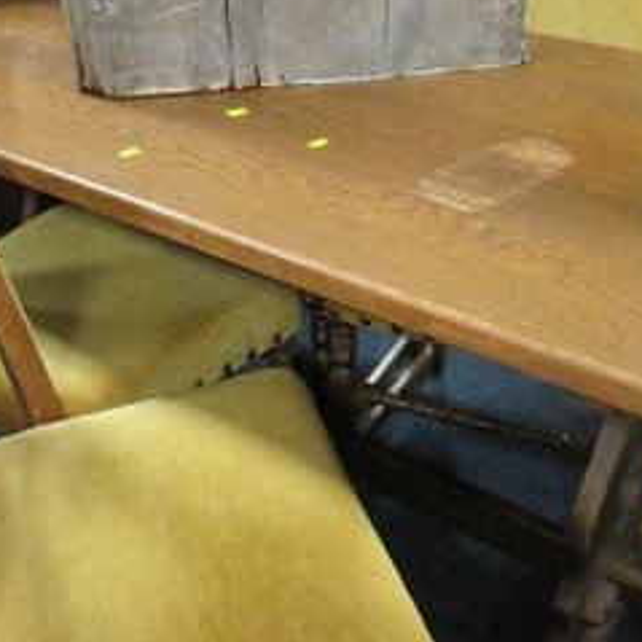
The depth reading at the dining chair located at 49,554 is 43 inches.
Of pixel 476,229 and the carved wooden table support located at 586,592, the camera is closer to pixel 476,229.
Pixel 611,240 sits 39 inches from the camera.
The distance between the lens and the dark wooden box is 49 inches.
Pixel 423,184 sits 43 inches from the camera.
